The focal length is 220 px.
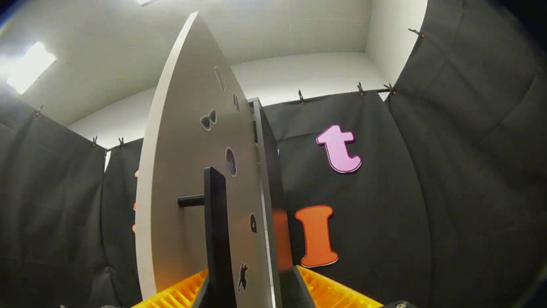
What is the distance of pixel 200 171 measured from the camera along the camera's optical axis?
19.5 centimetres

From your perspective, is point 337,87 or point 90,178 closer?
point 90,178

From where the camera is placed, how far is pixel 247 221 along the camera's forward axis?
31.0cm

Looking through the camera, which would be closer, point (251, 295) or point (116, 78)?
point (251, 295)

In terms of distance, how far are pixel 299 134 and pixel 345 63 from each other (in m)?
1.681

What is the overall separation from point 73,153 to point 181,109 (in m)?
1.155

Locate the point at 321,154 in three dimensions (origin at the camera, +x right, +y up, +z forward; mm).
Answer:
(215, 1, 913)

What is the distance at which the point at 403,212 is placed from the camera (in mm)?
710

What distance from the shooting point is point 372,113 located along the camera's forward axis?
0.956 m

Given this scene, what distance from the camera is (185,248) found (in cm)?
13.2

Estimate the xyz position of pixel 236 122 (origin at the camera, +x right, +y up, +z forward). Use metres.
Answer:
(-0.067, 0.066, 0.373)

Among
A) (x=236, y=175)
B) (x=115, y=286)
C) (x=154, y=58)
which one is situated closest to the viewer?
(x=236, y=175)

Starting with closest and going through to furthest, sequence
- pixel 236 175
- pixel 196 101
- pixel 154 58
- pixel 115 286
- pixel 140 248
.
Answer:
pixel 140 248 < pixel 196 101 < pixel 236 175 < pixel 115 286 < pixel 154 58

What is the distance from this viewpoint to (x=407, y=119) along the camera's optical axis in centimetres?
84.4

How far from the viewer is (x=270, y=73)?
2.085 m

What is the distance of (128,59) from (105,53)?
0.997ft

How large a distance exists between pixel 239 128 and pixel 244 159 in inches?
2.64

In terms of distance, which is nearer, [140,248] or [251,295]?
[140,248]

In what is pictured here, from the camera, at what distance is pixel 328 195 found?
825 millimetres

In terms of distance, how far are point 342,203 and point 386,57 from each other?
2.028 metres

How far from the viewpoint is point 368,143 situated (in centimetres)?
88.8

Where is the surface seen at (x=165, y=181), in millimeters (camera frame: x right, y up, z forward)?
(-77, -22, 135)

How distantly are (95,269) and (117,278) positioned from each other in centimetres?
12.6
